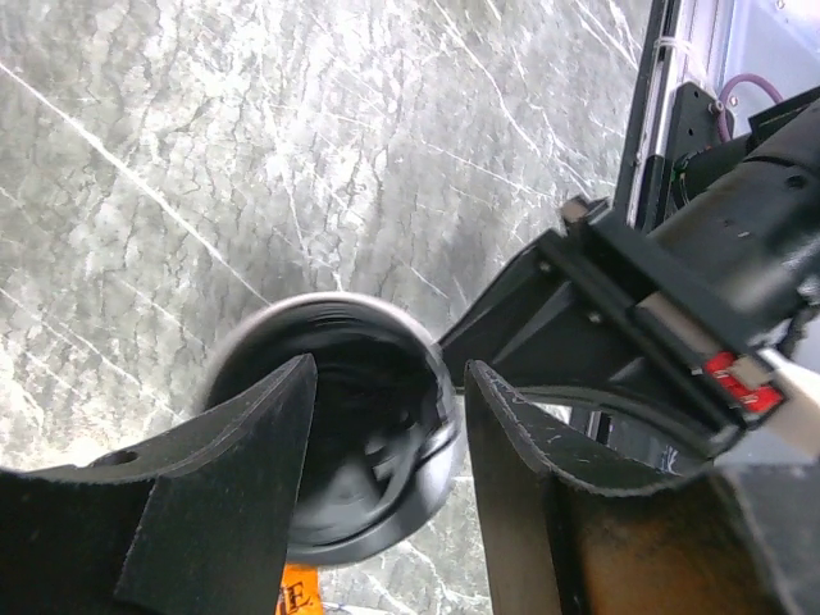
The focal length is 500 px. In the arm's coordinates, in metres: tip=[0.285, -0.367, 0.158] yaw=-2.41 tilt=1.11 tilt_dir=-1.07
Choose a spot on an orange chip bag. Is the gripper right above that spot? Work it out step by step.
Orange chip bag: pixel (295, 582)
Where the gripper would land: (365, 373)
Gap right in the image ≈ 0.003 m
Gap up in the image ≈ -0.100 m
Image right, in the arm's axes = (cos(yaw), sin(yaw)) = (cos(-2.41), sin(-2.41)) = (-0.744, -0.668)
Image up, in the arm's axes = (-sin(yaw), cos(yaw)) = (0.668, -0.744)
Move = gap right × image right + gap up × image up = 0.003 × (-0.744, -0.668) + (-0.100) × (0.668, -0.744) = (-0.069, 0.072) m
Goal = tip + move = (0.285, -0.367) + (-0.069, 0.072) = (0.216, -0.295) m
Distance to move = √((-0.069)² + 0.072²) = 0.100 m
Lined up (within 0.02 m)? 0.100 ≥ 0.02, so no
